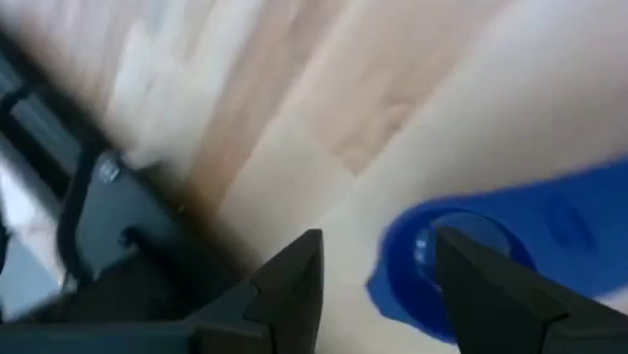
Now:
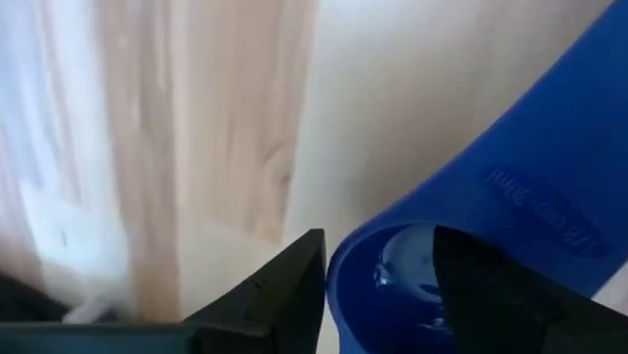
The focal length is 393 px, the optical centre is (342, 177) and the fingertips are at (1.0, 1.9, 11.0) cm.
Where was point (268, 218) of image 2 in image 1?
[361, 151]
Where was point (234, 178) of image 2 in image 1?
[349, 107]
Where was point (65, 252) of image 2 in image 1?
[144, 97]
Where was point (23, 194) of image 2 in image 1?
[131, 32]
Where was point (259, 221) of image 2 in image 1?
[352, 150]
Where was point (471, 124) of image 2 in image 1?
[576, 153]
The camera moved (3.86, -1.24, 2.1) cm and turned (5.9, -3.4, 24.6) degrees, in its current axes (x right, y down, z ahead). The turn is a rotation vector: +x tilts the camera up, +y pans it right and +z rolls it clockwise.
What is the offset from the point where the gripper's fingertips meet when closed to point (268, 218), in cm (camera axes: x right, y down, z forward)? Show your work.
Match in image 1: (361, 151)
Lens distortion: small
With the camera's turn undone = (361, 151) rotated by (-5.9, 3.4, -24.6) degrees = (380, 180)
Disparity in x = 380 - 268 = 112 px
Pixels from centre = 380 - 342 = 38 px
Depth = (focal length * move right - pixels from centre * move ahead) / disparity = (393 * 3.86 - 38 * 2.1) / 112 = (1516.98 - 79.8) / 112 = 1437.18 / 112 = 12.8 cm
Right of the camera = (x - centre x) * depth / focal length = (268 - 342) * 12.8 / 393 = -2.4 cm
Down from the camera = (y - centre y) * depth / focal length = (218 - 177) * 12.8 / 393 = 1.3 cm
Offset = (right, down, depth) - fingertips = (-2.4, 1.3, 12.8) - (1.0, 1.9, 11.0) = (-3.4, -0.6, 1.8) cm
Between the fingers? no
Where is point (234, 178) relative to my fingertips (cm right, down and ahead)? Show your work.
Match in image 1: (349, 107)
Lens distortion: small
With the camera's turn undone = (349, 107) rotated by (-5.9, 3.4, -24.6) degrees = (350, 145)
Disparity in x = 350 - 234 = 116 px
Pixels from centre = 350 - 342 = 8 px
Depth = (focal length * move right - pixels from centre * move ahead) / disparity = (393 * 3.86 - 8 * 2.1) / 116 = (1516.98 - 16.8) / 116 = 1500.18 / 116 = 12.9 cm
Right of the camera = (x - centre x) * depth / focal length = (234 - 342) * 12.9 / 393 = -3.5 cm
Down from the camera = (y - centre y) * depth / focal length = (178 - 177) * 12.9 / 393 = 0.0 cm
Offset = (right, down, depth) - fingertips = (-3.5, 0.0, 12.9) - (1.0, 1.9, 11.0) = (-4.5, -1.9, 1.9) cm
Between the fingers? no
